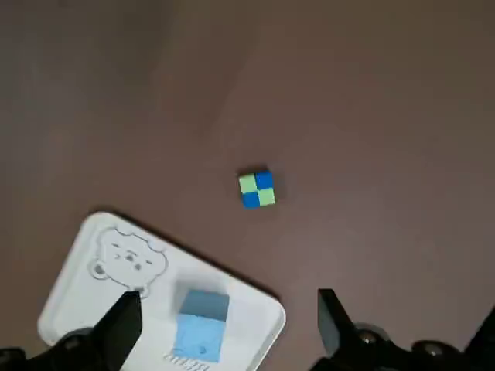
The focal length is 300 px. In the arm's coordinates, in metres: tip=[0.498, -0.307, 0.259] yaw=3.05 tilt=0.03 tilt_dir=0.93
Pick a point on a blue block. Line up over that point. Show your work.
Blue block: at (202, 318)
Going straight down, the gripper lands at: (245, 204)
Gap right in the picture ≈ -0.055 m
Gap up in the picture ≈ -0.142 m
Picture right, in the arm's axes = (cos(yaw), sin(yaw)) = (cos(3.05), sin(3.05)) = (-0.996, 0.091)
Picture up, in the arm's axes = (-sin(yaw), cos(yaw)) = (-0.091, -0.996)
Move = gap right × picture right + gap up × picture up = -0.055 × (-0.996, 0.091) + (-0.142) × (-0.091, -0.996) = (0.068, 0.136) m
New position = tip + move = (0.498, -0.307) + (0.068, 0.136) = (0.566, -0.171) m
Length of the move = √(0.068² + 0.136²) = 0.152 m
Lined up already (within 0.02 m)? 0.152 ≥ 0.02, so no
